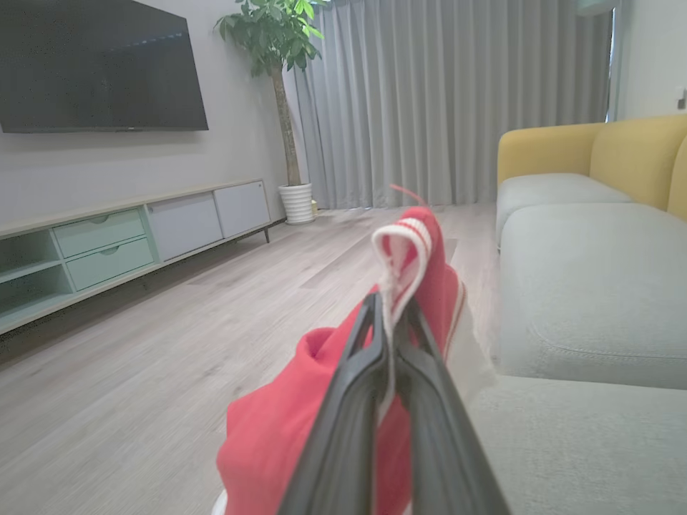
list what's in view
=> TV, low cabinet, potted plant, curtains, sofa, floor, red and white cloth, gripper
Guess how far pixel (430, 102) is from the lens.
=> Maybe 3.48 m.
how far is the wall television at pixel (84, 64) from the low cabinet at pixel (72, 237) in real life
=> Roughly 0.95 m.
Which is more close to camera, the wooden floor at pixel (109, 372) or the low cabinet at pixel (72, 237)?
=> The wooden floor sits closer.
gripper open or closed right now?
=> It's closed, pinching some fabric.
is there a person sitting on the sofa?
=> No, nobody is sitting on it.
